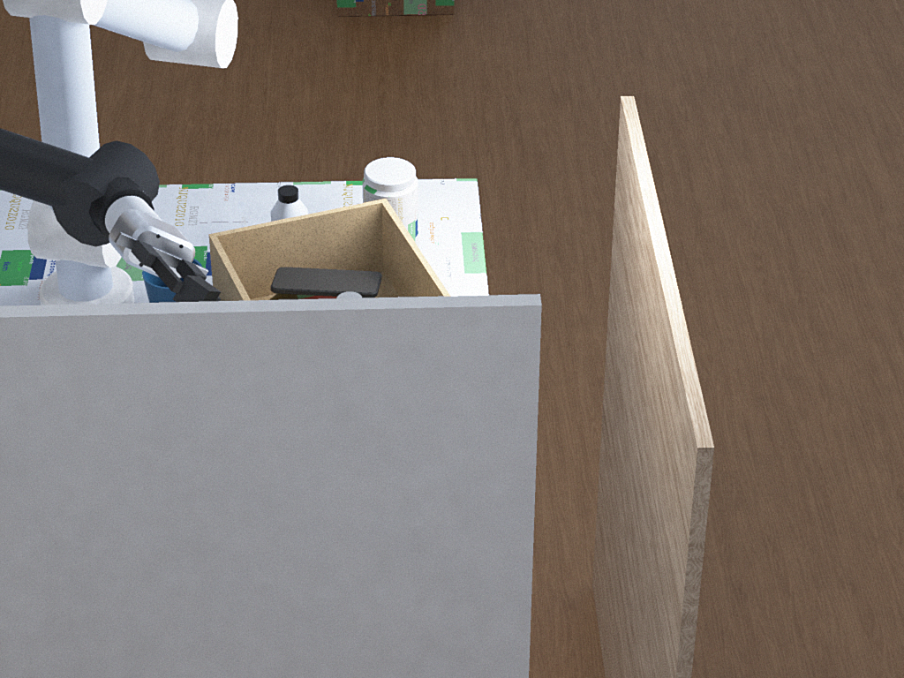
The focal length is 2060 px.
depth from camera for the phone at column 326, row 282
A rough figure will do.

The picture puts the phone at column 326, row 282 at a depth of 9 ft.

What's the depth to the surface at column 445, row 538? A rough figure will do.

From where the picture was taken, the surface at column 445, row 538 is about 8 ft away.

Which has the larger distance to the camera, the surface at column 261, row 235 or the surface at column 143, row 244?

Of the surface at column 261, row 235 and the surface at column 143, row 244, the more remote from the camera is the surface at column 261, row 235.

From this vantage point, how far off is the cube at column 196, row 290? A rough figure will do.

From where the picture was taken, the cube at column 196, row 290 is about 8 ft away.

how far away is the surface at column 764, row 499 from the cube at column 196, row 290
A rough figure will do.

The distance from the cube at column 196, row 290 to the surface at column 764, row 499 is 6 ft.

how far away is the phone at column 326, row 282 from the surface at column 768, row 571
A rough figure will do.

The distance from the surface at column 768, row 571 to the phone at column 326, row 282 is 4 ft.

